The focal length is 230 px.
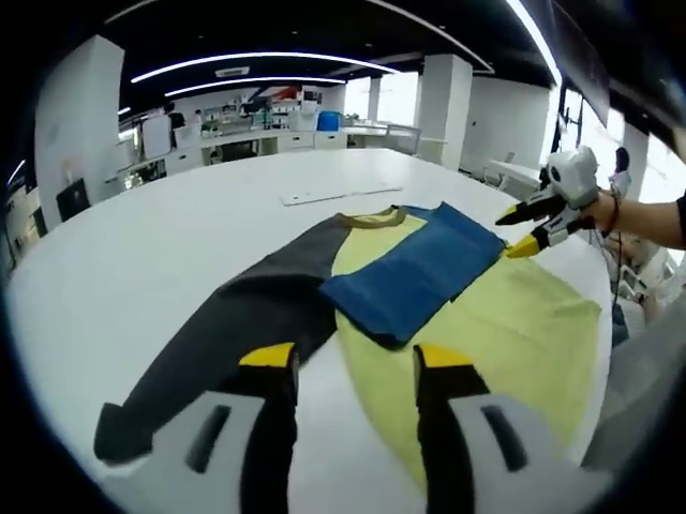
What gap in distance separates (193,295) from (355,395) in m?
0.201

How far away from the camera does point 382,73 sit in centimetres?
507.7

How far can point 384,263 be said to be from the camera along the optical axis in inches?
10.40

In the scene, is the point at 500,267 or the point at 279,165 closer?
the point at 500,267

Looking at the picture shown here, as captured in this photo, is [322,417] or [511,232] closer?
[322,417]

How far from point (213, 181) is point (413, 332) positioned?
663 mm

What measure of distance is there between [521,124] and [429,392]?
534.2cm

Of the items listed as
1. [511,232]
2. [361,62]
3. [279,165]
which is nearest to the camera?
[511,232]

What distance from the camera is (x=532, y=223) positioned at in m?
0.468

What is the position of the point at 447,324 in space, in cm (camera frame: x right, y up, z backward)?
(9.2, -7.0, -20.0)

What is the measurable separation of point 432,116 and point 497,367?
4818 millimetres

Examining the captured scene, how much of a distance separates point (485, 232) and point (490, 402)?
0.359m

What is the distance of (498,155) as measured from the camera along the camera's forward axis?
382.0 cm

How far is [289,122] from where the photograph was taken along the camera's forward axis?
223.8cm

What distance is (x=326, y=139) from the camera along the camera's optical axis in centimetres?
225.9

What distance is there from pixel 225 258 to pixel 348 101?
755.3 cm

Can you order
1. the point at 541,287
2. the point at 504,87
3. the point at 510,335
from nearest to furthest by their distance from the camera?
the point at 510,335 < the point at 541,287 < the point at 504,87

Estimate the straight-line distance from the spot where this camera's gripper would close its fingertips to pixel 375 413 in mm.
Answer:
65

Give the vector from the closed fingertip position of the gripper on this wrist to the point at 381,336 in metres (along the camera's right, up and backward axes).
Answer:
(0.026, -0.019, -0.056)

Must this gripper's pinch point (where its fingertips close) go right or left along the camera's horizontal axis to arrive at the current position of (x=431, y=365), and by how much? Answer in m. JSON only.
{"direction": "right", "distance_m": 0.037}

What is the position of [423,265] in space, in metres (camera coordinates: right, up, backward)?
(0.087, -0.014, -0.270)

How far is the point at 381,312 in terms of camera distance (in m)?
0.197

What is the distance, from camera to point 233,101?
468.1cm

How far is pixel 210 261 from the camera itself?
0.258 meters

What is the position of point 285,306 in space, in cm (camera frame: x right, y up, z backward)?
(-6.4, -5.1, -20.5)

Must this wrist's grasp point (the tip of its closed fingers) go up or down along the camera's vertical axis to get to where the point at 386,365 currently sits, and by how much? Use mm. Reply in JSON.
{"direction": "down", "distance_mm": 39}

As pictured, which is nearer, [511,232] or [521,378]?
[521,378]
